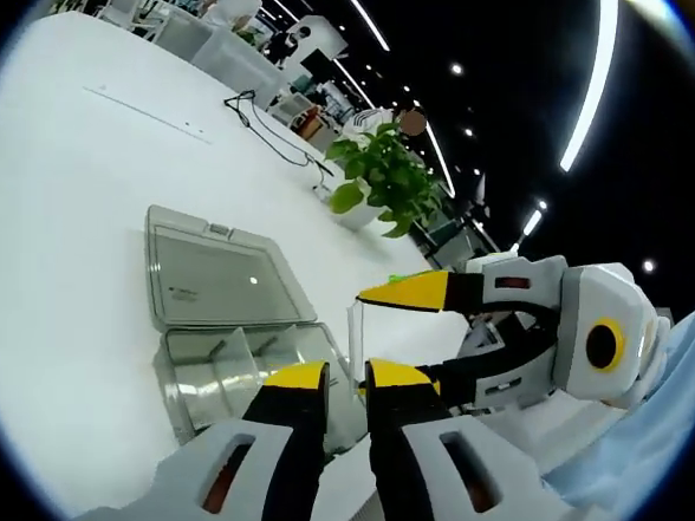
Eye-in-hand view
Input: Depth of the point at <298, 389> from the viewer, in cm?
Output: approximately 8.3 centimetres
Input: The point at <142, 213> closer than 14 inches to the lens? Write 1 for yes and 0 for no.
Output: 1
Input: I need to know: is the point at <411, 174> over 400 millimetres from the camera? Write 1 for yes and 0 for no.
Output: 1
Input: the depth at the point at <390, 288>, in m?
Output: approximately 0.126 metres
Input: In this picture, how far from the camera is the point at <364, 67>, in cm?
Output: approximately 424.8 centimetres
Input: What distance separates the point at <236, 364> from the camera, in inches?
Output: approximately 5.9 inches
